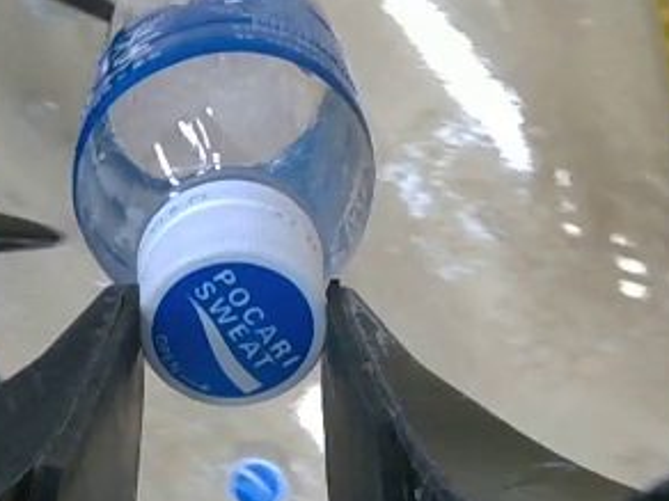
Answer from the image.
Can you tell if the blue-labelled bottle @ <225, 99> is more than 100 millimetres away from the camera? Yes
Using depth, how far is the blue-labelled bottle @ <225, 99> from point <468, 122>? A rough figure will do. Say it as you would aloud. Two hundred eighty-three millimetres
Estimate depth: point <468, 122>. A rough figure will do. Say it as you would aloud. Four hundred thirty-three millimetres
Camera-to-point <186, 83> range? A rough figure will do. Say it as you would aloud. One hundred sixty-six millimetres
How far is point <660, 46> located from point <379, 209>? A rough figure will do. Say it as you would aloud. One hundred forty-nine millimetres
